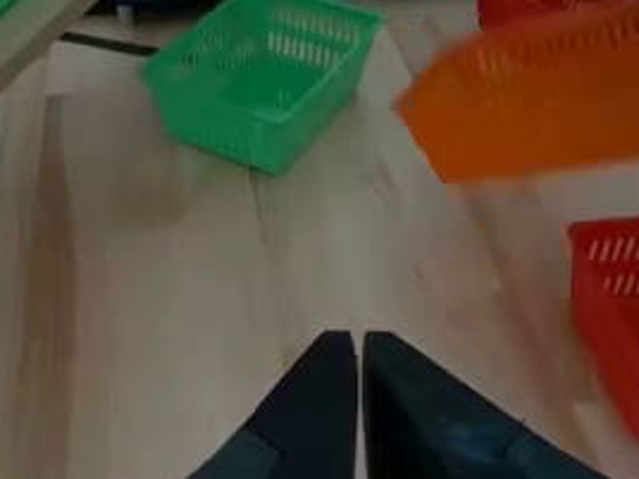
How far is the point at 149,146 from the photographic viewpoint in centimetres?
53.4

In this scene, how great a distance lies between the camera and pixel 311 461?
0.222ft

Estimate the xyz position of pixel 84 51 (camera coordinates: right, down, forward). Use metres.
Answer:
(-0.190, -0.153, 0.619)

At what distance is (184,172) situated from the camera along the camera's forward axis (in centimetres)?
51.7

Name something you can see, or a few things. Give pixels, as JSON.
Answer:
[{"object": "orange basket", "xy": [551, 91]}]

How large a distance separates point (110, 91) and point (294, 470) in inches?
21.75

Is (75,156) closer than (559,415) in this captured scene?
No

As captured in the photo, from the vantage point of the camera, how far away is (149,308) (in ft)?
1.42

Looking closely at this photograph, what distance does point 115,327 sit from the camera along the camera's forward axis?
42.1 centimetres

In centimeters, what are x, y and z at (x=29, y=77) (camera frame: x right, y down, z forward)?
(-22.5, -12.6, 59.0)

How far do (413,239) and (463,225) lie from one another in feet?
0.12

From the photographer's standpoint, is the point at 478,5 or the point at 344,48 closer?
the point at 344,48

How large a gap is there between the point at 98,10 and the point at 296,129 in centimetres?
26.6

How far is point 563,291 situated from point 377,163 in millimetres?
153

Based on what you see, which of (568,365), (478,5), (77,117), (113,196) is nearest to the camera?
(568,365)

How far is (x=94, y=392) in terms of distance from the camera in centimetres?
39.1

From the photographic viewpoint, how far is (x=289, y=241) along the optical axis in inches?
18.70

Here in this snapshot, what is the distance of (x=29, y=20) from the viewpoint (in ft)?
1.20
